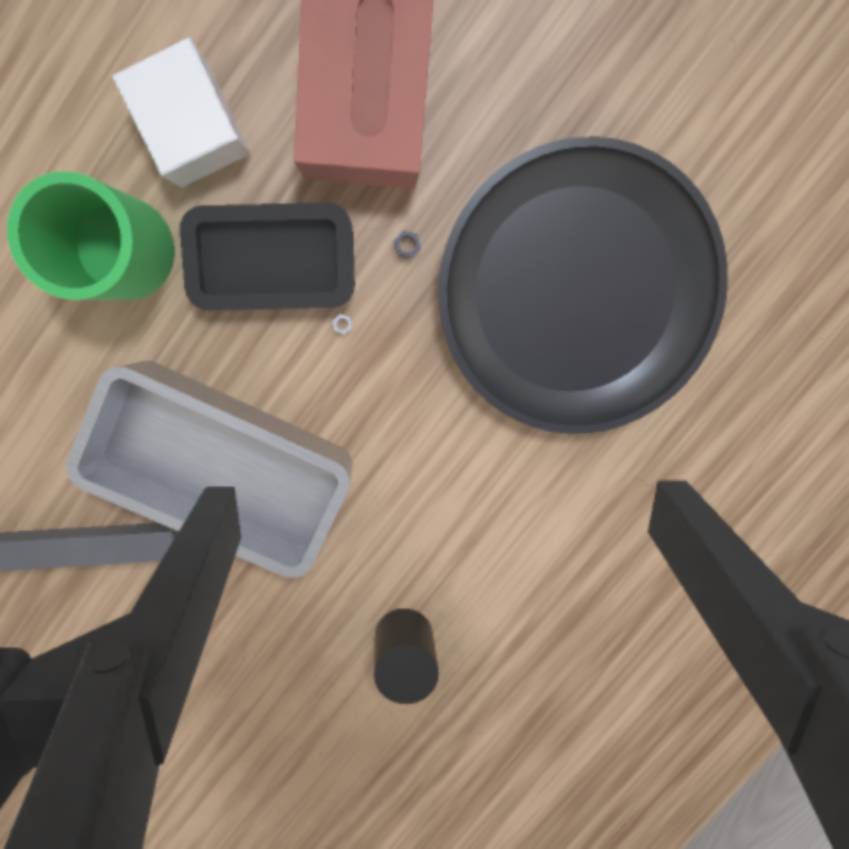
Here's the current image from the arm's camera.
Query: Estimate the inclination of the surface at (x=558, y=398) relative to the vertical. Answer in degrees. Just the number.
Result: 68
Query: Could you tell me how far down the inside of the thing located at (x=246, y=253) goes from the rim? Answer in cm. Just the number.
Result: 0.9
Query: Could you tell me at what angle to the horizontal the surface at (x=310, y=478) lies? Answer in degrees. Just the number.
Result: 0
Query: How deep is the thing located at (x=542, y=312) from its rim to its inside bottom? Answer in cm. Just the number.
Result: 1.3
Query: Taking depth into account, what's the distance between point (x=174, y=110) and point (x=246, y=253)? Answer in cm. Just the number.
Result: 7.3
